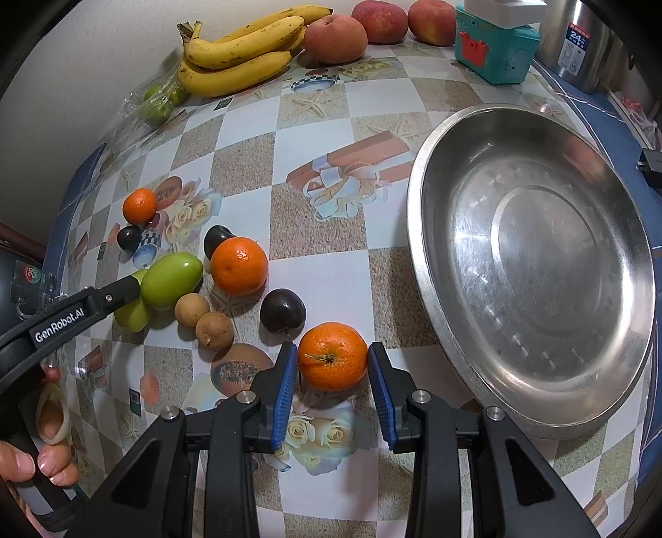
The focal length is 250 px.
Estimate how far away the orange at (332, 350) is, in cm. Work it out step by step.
Actual size ~ 3.5 cm
Opposite edges: (332, 321), (332, 390)
Apparent size = 390 - 321 = 69 px
Distance = focal length * actual size / apparent size = 250 * 3.5 / 69 = 12.7 cm
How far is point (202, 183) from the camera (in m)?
0.203
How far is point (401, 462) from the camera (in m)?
0.122
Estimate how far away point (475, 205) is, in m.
0.146
